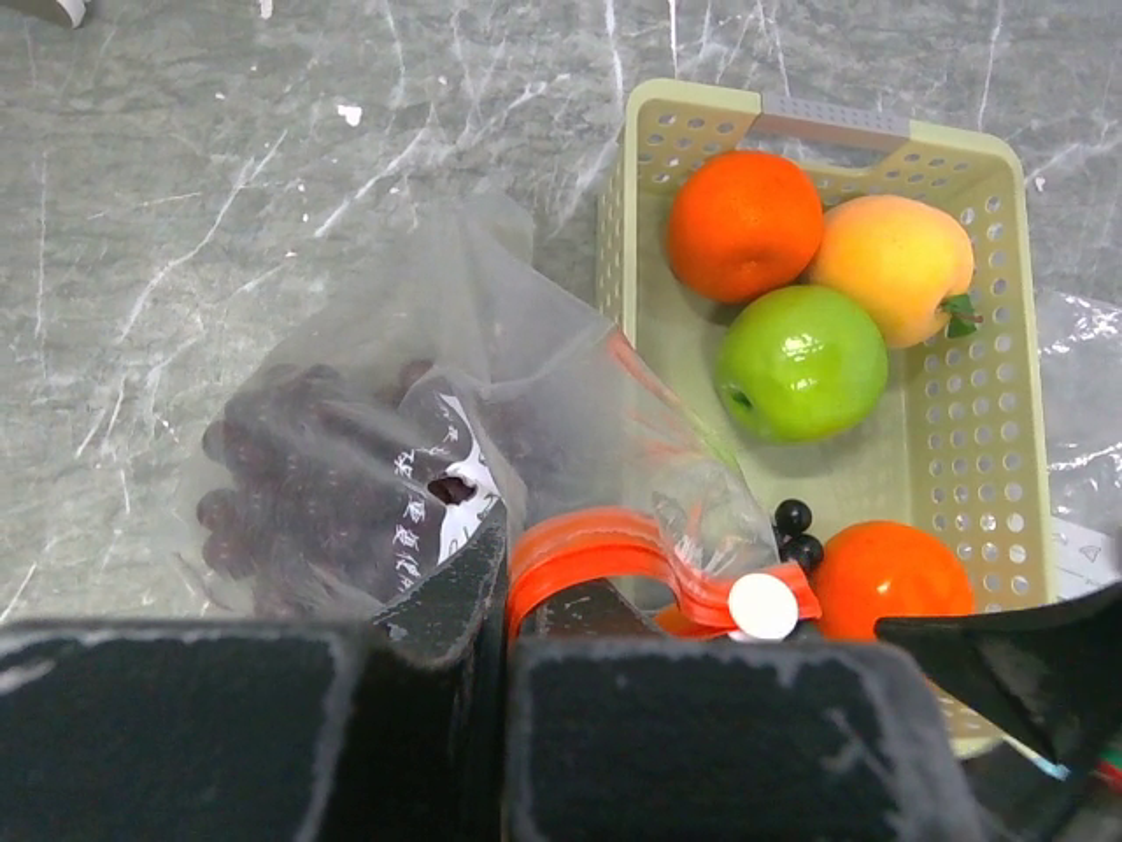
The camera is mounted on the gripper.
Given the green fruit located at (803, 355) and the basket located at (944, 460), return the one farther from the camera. The basket
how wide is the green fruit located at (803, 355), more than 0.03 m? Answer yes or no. Yes
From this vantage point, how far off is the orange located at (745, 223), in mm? 323 mm
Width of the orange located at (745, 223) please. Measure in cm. 7.6 cm
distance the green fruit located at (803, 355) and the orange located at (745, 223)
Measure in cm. 6.8 cm
